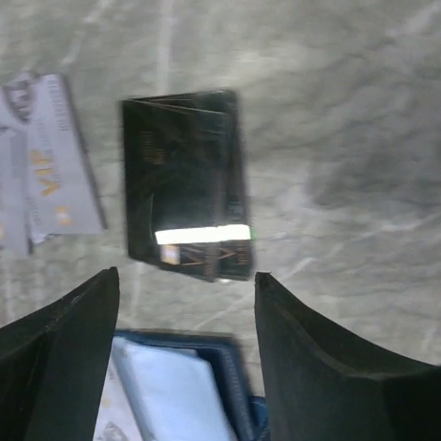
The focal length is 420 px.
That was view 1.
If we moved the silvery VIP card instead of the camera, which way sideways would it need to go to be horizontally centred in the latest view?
Right
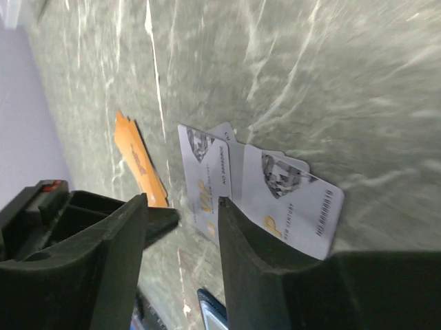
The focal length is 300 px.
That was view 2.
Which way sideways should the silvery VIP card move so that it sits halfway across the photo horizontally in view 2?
Left
